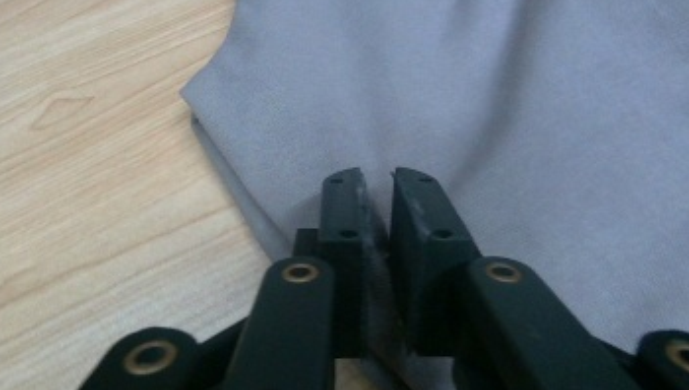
Q: How far does the spot at pixel (239, 77) lie from the point of view of this shot? Report lengths in m.
A: 0.14 m
Q: Give the depth of the cloth at (530, 105) relative to the camera. Report lengths in m.
A: 0.12 m
Q: How far off is the spot at pixel (205, 235) from the cloth at (530, 105)? Report lengths in m.
A: 0.10 m
Q: Work out how far the spot at pixel (36, 221) is from the camera's viewpoint. Report lengths in m.
A: 0.12 m
Q: depth from camera for the spot at pixel (63, 148)
Report lengths in m.
A: 0.14 m
